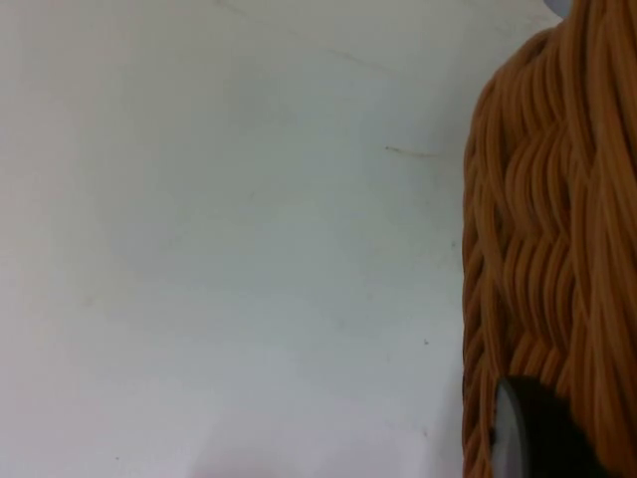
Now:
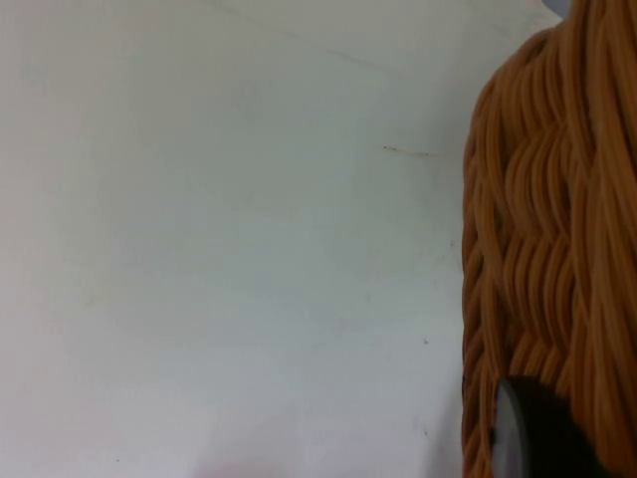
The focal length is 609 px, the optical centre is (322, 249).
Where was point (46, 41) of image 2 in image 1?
[46, 40]
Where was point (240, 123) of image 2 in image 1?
[240, 124]
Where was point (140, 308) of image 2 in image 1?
[140, 308]
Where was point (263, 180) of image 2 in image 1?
[263, 181]
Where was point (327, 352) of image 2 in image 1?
[327, 353]
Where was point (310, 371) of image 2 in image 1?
[309, 372]
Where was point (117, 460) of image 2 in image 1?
[116, 461]
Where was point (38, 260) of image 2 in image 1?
[37, 260]
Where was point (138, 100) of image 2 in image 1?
[138, 99]
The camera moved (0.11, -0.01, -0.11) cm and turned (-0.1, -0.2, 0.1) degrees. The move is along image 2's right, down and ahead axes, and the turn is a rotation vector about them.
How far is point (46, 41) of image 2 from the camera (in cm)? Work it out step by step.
Match in image 1: (46, 40)
Lens distortion: small
Corrected for the turn = (46, 40) rotated by (0.1, 0.2, -0.1) degrees = (48, 40)
Shift in x = 48 − 46 = 2 px, too small to triangulate
Depth by eye ≈ 32.5 cm
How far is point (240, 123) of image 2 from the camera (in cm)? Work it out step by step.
Match in image 1: (240, 124)
Lens distortion: small
Corrected for the turn = (240, 124) rotated by (0.1, 0.2, -0.1) degrees = (242, 123)
Shift in x = 242 − 240 = 2 px, too small to triangulate
Depth by eye ≈ 36.8 cm
